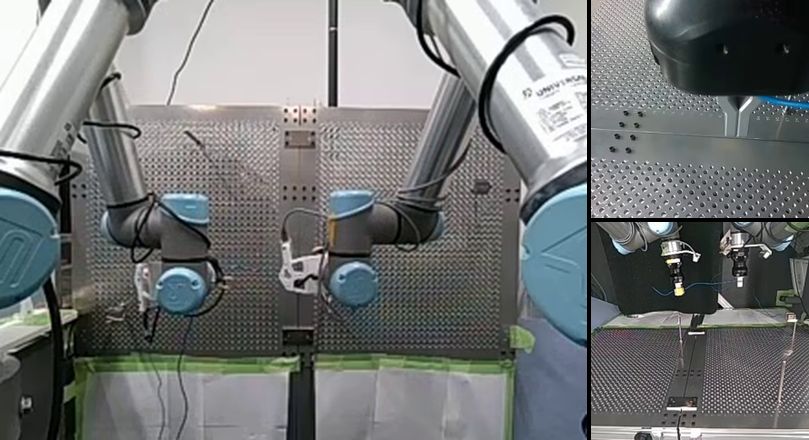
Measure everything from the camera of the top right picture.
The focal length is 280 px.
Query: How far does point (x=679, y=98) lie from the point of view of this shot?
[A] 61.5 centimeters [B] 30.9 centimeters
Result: [A] 61.5 centimeters
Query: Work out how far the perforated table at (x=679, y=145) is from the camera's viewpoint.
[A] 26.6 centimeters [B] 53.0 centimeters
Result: [B] 53.0 centimeters
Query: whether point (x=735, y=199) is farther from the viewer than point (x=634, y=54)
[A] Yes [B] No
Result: [B] No
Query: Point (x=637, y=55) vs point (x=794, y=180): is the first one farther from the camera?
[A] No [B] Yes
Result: [B] Yes
